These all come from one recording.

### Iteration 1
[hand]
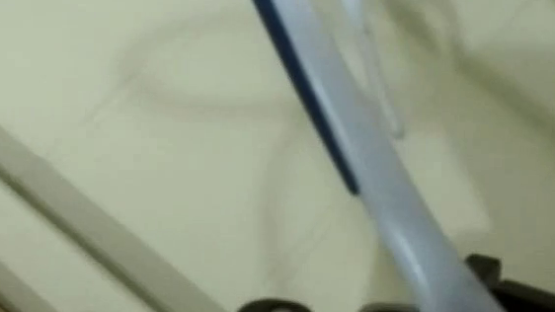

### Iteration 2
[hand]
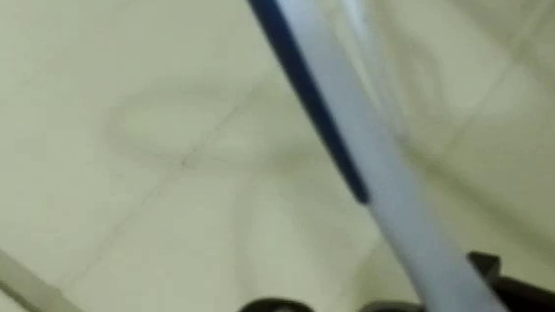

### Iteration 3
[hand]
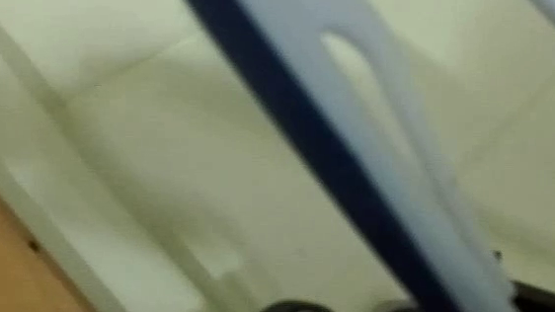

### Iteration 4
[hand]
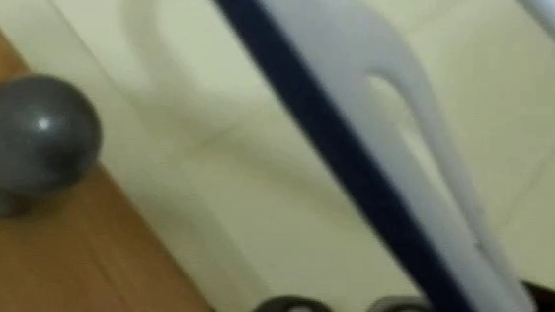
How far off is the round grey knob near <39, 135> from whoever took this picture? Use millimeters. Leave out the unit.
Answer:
118
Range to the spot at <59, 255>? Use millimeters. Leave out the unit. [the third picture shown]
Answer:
160
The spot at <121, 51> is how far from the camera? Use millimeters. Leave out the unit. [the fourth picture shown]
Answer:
223
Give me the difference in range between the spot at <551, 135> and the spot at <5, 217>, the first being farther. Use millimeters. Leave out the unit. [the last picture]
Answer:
215
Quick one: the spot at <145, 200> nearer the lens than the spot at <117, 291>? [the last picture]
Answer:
no
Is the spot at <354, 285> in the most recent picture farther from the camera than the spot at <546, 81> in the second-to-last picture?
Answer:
no
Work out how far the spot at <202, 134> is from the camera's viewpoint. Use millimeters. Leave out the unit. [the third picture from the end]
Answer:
323
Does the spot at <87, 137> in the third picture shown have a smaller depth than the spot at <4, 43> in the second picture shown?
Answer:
yes
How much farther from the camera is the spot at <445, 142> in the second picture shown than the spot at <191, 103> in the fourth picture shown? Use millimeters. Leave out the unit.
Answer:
91
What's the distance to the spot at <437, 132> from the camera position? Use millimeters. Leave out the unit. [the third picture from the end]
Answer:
324
